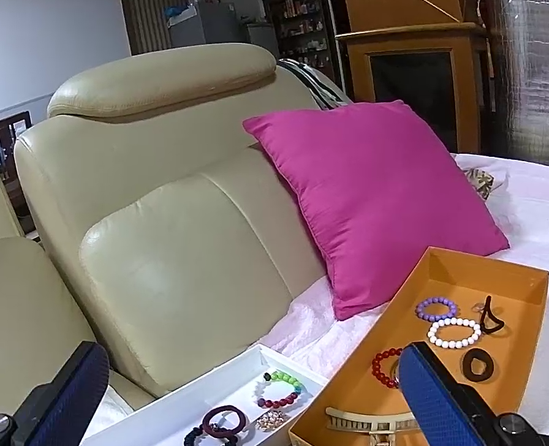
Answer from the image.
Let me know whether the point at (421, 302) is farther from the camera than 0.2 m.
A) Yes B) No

A)

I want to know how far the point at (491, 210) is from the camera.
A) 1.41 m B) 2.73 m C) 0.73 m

C)

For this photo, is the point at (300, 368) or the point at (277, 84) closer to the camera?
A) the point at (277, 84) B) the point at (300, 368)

B)

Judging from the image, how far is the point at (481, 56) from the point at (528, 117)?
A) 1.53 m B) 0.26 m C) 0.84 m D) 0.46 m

B)

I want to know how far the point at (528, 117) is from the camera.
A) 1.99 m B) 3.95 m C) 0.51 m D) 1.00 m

D)

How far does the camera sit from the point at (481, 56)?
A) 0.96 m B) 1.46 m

A)

